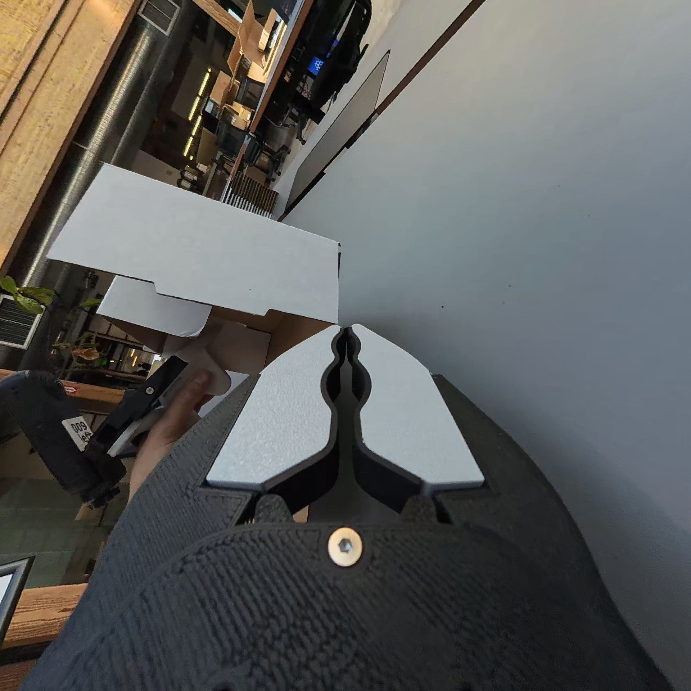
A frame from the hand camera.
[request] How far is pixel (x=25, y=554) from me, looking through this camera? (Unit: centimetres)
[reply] The range from the camera to pixel (x=25, y=554) is 330.7 cm.
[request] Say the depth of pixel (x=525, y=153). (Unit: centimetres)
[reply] Seen from the camera, pixel (x=525, y=153) lies at a depth of 13.5 cm.
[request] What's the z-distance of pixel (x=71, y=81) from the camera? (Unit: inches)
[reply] The camera is separated from pixel (x=71, y=81) by 171.3 in.
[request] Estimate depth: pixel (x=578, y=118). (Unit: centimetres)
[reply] The distance from the camera to pixel (x=578, y=118) is 11.9 cm.
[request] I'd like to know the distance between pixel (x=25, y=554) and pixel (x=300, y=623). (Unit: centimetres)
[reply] Straight-line distance, pixel (x=25, y=554) to pixel (x=300, y=623): 542.6 cm.
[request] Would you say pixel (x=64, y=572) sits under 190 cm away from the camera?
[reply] No.
